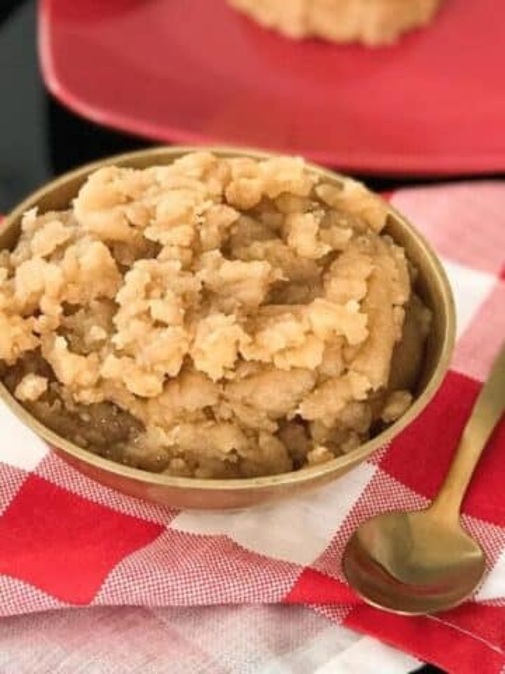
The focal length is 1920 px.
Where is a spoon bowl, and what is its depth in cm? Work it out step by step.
Pixel: (413, 562)
Edge pixels: (344, 558), (484, 567)
Size in the image = √((484 - 344)² + (567 - 558)²) = 140 px
Physical size ≈ 3.3 cm
Distance = focal length · physical size / size in the image = 1920 · 3.3 / 140 = 45.3 cm
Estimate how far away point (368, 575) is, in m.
0.446
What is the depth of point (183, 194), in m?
0.444
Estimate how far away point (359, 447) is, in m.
0.432
